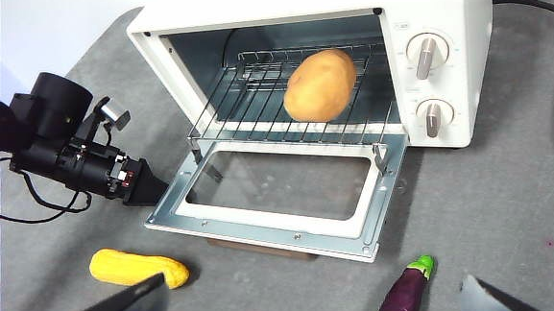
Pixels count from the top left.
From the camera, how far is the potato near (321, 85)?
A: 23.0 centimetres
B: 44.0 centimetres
B
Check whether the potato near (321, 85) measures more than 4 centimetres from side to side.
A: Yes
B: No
A
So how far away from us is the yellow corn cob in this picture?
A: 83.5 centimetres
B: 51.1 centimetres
B
